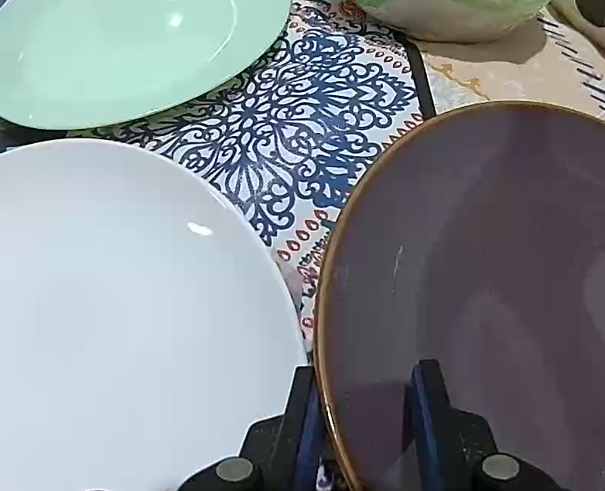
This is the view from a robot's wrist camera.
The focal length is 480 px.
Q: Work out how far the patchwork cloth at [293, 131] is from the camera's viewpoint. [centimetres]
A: ~19.1 cm.
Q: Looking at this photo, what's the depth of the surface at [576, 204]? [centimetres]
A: ~16.5 cm.
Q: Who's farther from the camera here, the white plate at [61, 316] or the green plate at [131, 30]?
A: The green plate.
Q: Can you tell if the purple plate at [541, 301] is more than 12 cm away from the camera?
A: Yes.
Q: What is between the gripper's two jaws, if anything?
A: The brown-trimmed rim of the dark purple plate appears between the jaws, though it isn't clear whether they are gripping it.
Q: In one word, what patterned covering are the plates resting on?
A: Tablecloth
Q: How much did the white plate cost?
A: Can't tell from the photo.
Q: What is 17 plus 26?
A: It's 43.
